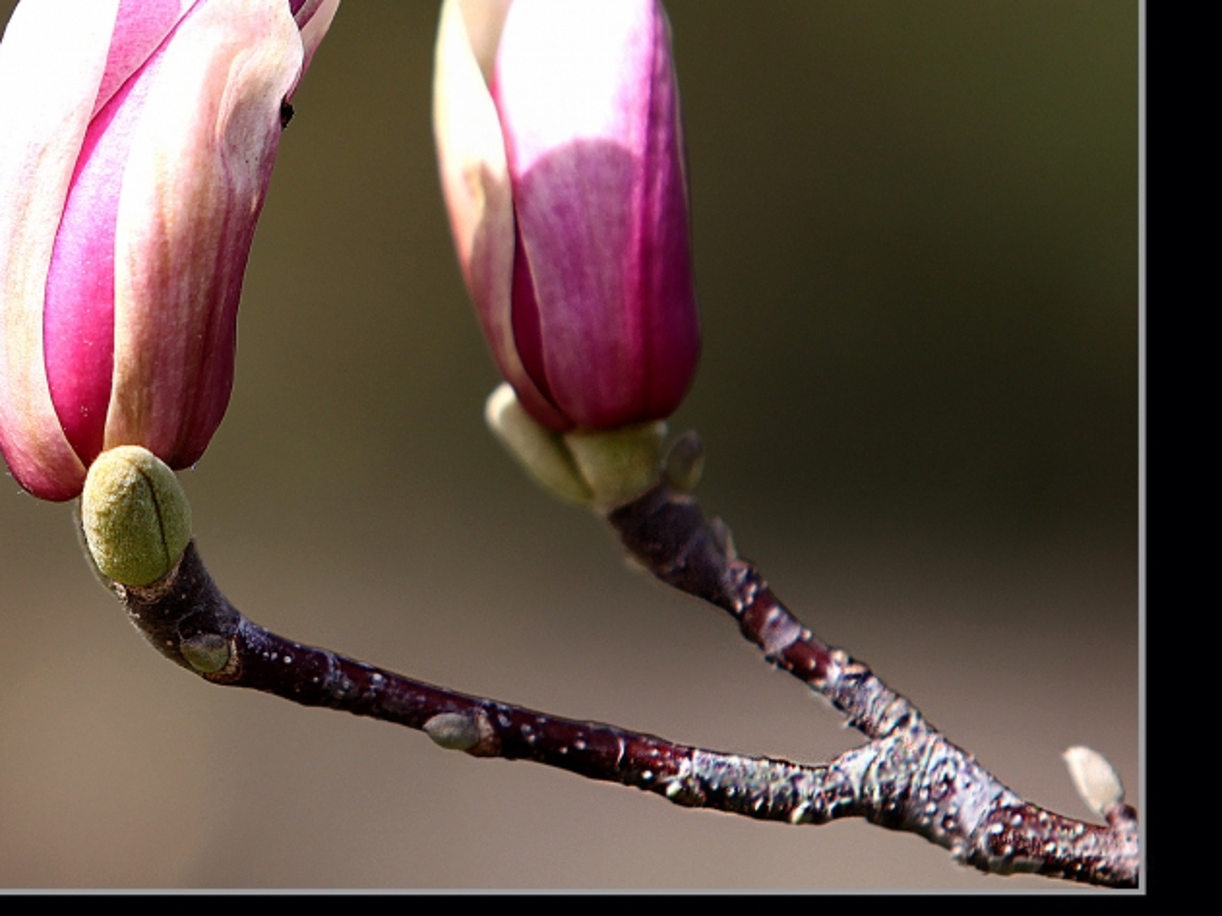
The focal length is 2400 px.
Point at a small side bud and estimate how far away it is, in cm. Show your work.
Location: (134, 516)
Edge pixels: (121, 446), (146, 583)
Span in pixels = √((146 - 121)² + (583 - 446)²) = 139 px
Real span ≈ 1.6 cm
Distance = focal length · real span / span in pixels = 2400 · 1.6 / 139 = 27.6 cm
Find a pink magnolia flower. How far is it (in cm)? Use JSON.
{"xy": [144, 157], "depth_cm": 25.9}
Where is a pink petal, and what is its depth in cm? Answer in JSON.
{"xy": [39, 171], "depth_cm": 26.5}
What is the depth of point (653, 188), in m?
0.301
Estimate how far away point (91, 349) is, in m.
0.265
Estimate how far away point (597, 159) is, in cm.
29.8
